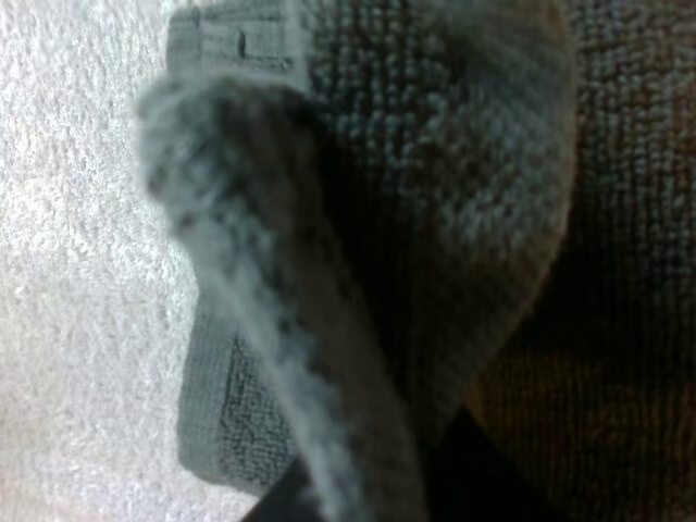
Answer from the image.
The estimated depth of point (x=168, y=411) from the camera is 0.238 meters.
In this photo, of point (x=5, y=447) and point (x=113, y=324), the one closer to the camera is point (x=113, y=324).
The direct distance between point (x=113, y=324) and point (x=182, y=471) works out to 0.059 meters.
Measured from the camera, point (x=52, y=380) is 0.264 meters away.
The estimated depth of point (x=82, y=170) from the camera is 0.227 meters.
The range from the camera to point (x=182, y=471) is 0.243 meters.
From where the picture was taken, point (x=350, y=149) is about 0.111 meters away.
